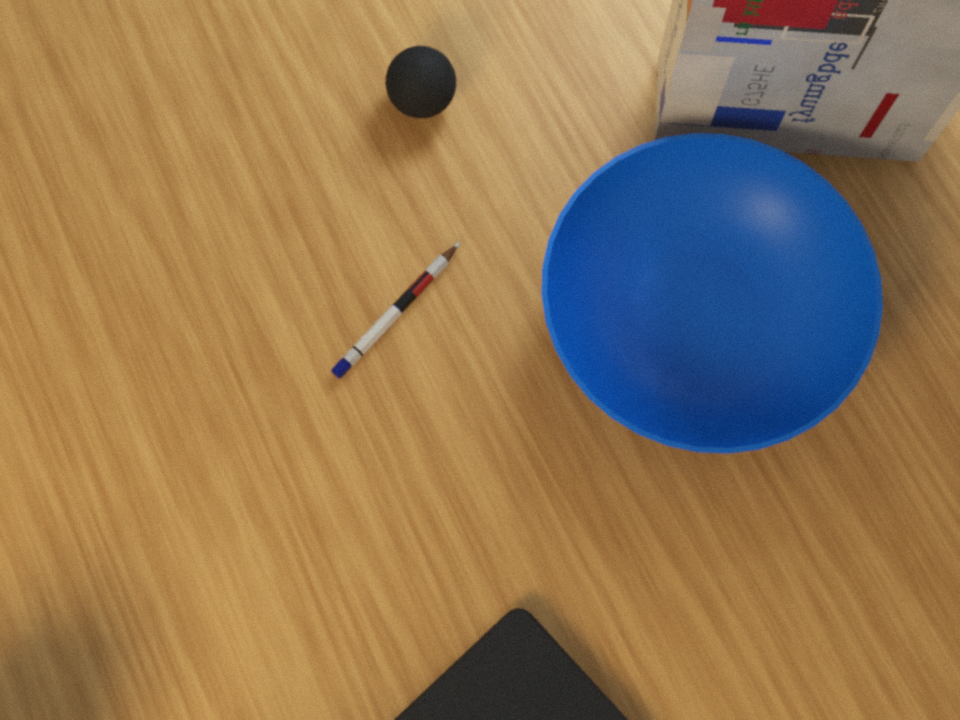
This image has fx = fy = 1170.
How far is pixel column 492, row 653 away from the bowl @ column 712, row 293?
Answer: around 241 mm
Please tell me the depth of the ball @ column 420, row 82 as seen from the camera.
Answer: around 682 mm
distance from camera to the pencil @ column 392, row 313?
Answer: around 677 mm
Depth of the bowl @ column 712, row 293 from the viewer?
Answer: around 681 mm
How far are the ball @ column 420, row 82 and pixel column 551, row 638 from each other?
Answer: around 323 mm
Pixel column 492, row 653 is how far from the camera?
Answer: around 618 mm
